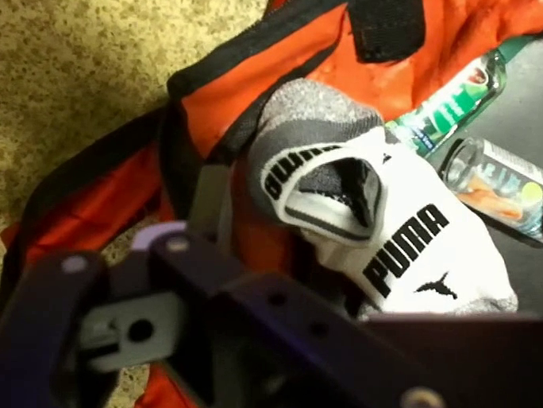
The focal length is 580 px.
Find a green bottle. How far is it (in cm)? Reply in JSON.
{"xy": [424, 127], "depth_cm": 30.0}
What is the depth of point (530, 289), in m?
0.335
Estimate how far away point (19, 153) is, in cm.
31.9
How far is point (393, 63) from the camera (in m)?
0.288
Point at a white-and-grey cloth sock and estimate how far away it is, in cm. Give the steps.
Position in the image: (339, 183)
Edges: (335, 269), (428, 163)
Span in the image = √((428 - 335)² + (269 - 163)²) = 141 px
Physical span ≈ 7.0 cm
Distance = focal length × physical span / span in the image = 580 × 7.0 / 141 = 28.8 cm
